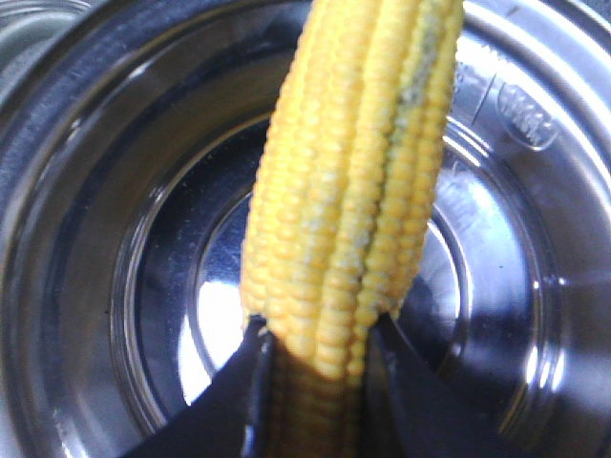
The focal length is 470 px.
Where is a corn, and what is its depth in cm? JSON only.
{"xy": [342, 202], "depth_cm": 9.3}
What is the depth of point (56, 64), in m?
0.157
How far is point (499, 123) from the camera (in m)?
0.176
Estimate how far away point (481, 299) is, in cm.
19.8
